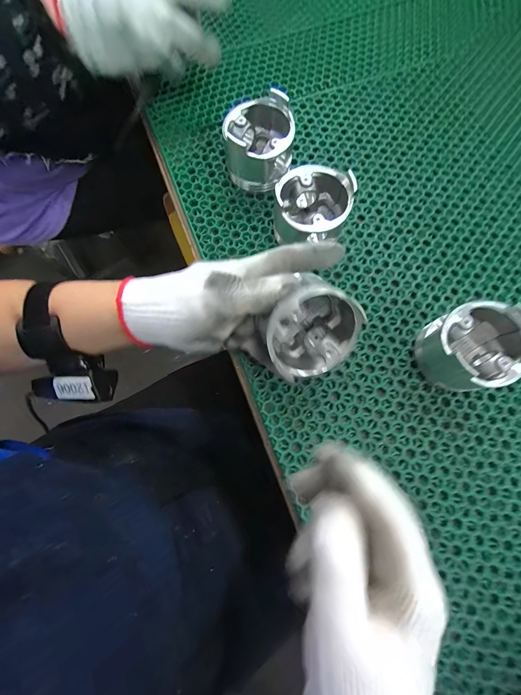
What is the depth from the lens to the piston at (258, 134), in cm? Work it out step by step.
Edges: (271, 87), (271, 190)
Physical size across the line of sight: about 10.6 cm
Apparent size = 190 - 87 = 103 px
Focal length: about 290 px
Distance from the camera = focal length * physical size / apparent size = 290 * 10.6 / 103 = 29.8 cm
